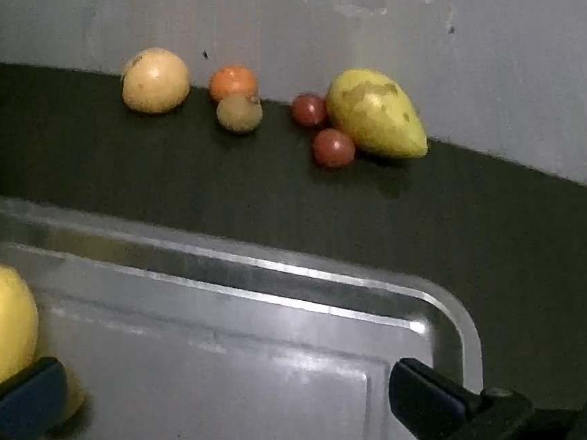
which is deeper the yellow pear-shaped fruit seen at 368,106 or the metal tray
Answer: The yellow pear-shaped fruit.
